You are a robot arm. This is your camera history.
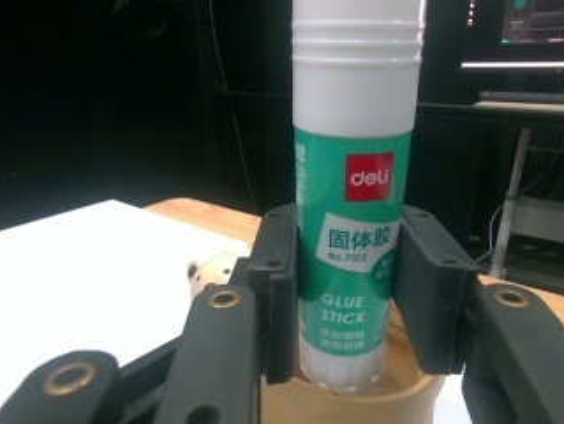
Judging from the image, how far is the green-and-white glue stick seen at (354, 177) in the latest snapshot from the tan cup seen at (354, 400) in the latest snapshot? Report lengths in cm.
roughly 5.9 cm
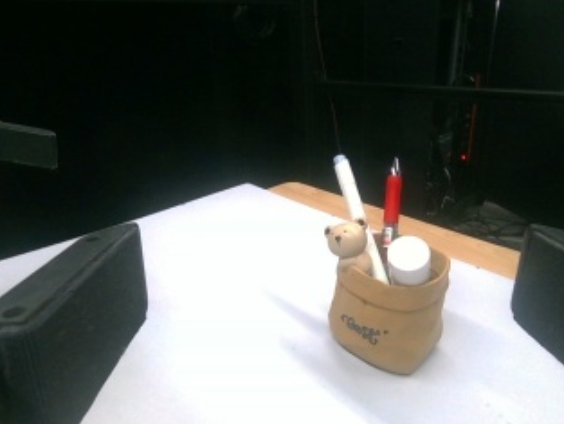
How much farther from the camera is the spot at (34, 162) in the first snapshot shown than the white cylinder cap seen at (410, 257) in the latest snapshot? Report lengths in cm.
79.5 cm
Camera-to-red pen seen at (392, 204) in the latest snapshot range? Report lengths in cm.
roughly 30.3 cm
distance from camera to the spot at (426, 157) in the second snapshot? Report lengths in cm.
roughly 153.9 cm
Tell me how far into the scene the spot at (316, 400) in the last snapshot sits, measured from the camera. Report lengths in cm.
roughly 26.3 cm
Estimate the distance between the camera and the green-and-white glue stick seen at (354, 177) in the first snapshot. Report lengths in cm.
roughly 7.7 cm
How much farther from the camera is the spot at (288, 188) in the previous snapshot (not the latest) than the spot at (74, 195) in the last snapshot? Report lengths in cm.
26.3 cm
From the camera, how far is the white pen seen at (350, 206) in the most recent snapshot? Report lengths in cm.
roughly 30.5 cm
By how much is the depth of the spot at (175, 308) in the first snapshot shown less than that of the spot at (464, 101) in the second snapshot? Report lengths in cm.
80.8 cm
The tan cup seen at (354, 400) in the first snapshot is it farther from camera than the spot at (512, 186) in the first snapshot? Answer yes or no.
no
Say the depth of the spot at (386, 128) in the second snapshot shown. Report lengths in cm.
roughly 149.4 cm
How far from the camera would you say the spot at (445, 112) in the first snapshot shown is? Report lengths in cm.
roughly 91.6 cm
